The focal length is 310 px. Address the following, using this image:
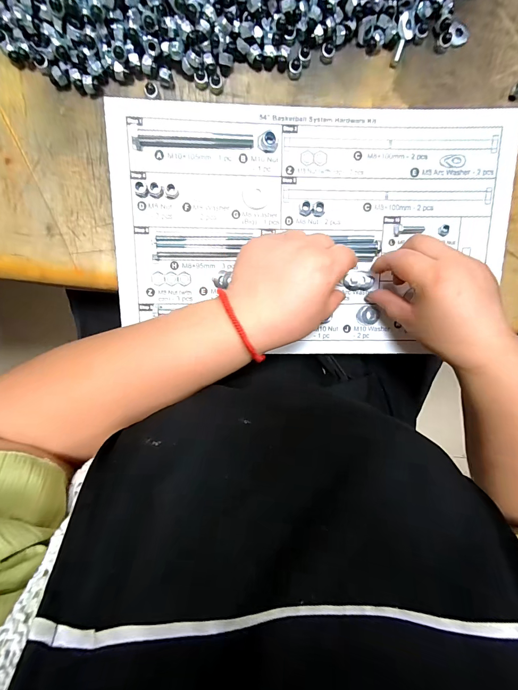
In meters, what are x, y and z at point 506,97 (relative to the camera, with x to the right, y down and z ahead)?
(0.251, -0.251, 0.310)

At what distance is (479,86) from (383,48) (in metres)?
0.105

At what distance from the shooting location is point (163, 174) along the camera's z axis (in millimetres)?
294

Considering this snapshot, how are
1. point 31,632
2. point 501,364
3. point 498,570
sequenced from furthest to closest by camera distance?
1. point 501,364
2. point 498,570
3. point 31,632

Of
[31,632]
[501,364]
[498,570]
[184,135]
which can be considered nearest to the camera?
[31,632]

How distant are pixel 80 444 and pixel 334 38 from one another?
1.348ft

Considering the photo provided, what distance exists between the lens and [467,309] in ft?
0.778

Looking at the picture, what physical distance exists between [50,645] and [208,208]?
0.313m

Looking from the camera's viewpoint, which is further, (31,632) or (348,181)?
(348,181)

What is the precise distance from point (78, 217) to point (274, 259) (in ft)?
0.691

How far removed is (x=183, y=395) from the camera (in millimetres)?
234

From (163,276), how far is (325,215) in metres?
0.177

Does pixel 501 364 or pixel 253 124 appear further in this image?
pixel 253 124

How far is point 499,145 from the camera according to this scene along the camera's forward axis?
30.3 centimetres

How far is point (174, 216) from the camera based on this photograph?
302mm

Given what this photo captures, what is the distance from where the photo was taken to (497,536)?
184mm

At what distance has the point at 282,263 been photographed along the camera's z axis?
22.7 cm

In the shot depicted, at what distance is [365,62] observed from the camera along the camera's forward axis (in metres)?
0.295

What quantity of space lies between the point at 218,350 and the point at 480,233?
0.301 meters

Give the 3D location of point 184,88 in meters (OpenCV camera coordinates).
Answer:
(-0.070, -0.241, 0.287)

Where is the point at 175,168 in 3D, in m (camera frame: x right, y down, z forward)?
(-0.081, -0.170, 0.295)

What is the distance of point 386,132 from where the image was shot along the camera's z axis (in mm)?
301

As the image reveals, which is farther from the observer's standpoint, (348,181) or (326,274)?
(348,181)
